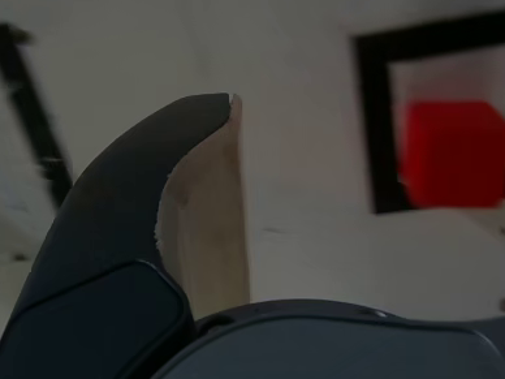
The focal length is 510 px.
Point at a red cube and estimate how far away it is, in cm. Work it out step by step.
Location: (457, 141)
Opposite edges: (458, 102), (458, 206)
Size in the image = 206 - 102 = 104 px
Actual size ≈ 5.2 cm
Depth = focal length * actual size / size in the image = 510 * 5.2 / 104 = 25.5 cm
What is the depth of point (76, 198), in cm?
8.6
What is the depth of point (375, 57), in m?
0.255
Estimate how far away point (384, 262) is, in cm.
30.6
